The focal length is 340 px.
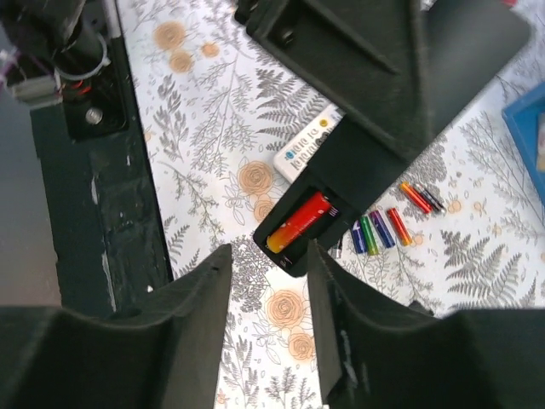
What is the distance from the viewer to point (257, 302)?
0.356 m

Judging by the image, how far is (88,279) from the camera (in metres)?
0.362

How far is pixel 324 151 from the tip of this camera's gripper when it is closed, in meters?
0.054

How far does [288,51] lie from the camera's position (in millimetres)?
135

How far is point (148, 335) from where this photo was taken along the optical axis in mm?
53

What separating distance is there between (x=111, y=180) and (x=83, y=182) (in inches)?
1.27

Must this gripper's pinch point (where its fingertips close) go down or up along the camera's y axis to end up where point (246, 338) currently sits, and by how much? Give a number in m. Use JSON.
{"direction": "down", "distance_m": 0.117}

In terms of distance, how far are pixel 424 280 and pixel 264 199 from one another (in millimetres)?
194

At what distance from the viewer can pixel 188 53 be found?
0.411m

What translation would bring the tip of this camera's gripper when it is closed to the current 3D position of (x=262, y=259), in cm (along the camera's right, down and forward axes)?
(-1.0, 3.6, 21.5)

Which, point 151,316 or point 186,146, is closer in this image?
point 151,316

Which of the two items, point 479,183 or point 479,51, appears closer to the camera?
point 479,51

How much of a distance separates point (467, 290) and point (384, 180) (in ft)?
0.913

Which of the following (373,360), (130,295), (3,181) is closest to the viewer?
(373,360)

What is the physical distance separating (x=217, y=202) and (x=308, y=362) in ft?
0.642

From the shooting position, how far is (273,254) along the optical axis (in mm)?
186

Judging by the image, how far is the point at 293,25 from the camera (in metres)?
0.132

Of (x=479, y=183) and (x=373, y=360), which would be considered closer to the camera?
(x=373, y=360)

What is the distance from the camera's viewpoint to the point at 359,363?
65 mm

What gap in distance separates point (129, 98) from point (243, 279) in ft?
0.844

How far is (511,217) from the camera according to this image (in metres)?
0.370

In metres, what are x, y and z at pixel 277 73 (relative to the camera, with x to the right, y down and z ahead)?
(0.005, -0.163, 0.405)

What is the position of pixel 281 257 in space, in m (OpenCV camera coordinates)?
(0.005, 0.027, 0.185)

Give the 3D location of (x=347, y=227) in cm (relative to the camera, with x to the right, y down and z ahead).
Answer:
(3.7, 0.9, 16.7)

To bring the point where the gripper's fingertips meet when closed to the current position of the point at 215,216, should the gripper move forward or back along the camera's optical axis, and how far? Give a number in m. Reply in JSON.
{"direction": "forward", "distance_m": 0.224}

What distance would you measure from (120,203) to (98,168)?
0.051m

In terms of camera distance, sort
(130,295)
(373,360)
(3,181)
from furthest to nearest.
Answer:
(3,181)
(130,295)
(373,360)
